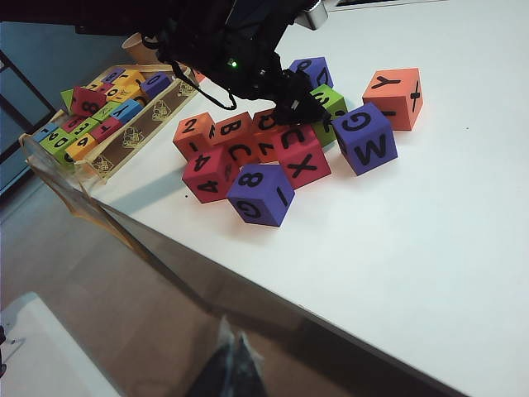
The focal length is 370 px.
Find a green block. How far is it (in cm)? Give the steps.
Location: (329, 98)
Edges: (328, 87), (330, 142)
Size in the image = √((330 − 328)² + (142 − 87)²) = 55 px
Physical size ≈ 6.9 cm
Depth = focal length × physical size ÷ size in the image = 370 × 6.9 ÷ 55 = 46.4 cm
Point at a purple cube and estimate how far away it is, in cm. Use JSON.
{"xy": [261, 192], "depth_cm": 39.8}
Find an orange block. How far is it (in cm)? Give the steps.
Location: (393, 90)
Edges: (390, 69), (395, 129)
Size in the image = √((395 − 390)² + (129 − 69)²) = 60 px
Physical size ≈ 7.0 cm
Depth = focal length × physical size ÷ size in the image = 370 × 7.0 ÷ 60 = 43.2 cm
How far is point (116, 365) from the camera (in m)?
1.34
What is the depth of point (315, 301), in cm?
34.8
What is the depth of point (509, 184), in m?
0.35
